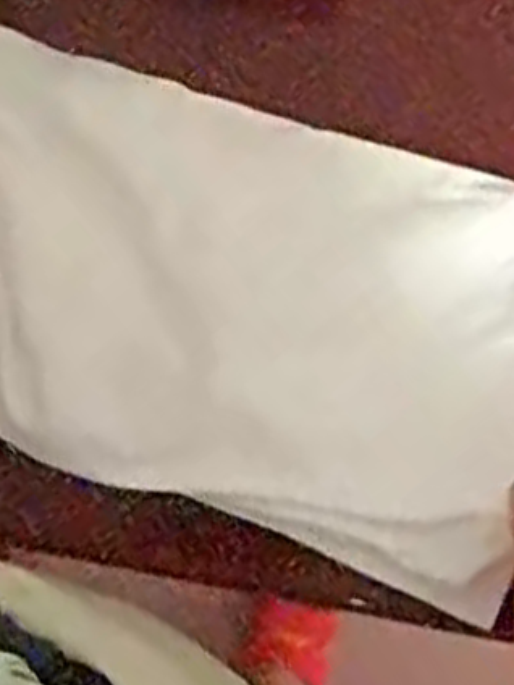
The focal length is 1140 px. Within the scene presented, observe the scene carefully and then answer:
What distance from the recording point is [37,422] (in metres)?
0.564

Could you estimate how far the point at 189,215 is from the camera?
1.915 feet

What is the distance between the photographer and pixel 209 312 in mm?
575

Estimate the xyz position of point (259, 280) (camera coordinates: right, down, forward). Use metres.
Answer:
(0.001, -0.031, 0.576)

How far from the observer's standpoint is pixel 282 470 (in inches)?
22.23

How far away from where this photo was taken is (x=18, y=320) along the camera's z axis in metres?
0.572

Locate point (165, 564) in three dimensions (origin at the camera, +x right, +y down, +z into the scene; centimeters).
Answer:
(-4.5, 10.8, 58.0)

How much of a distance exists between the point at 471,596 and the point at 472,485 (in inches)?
1.97

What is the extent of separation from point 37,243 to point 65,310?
0.124 ft

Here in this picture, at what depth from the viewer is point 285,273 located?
57.6cm

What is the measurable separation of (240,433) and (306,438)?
0.106 ft

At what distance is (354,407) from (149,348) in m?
0.105

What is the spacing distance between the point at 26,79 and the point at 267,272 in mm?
161

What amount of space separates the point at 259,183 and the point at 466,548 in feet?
0.666

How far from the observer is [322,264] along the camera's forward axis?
0.575 m

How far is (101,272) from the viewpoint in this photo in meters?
0.579

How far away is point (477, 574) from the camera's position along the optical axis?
0.550 metres

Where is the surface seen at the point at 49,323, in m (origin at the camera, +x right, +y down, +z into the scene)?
(-0.104, -0.009, 0.573)
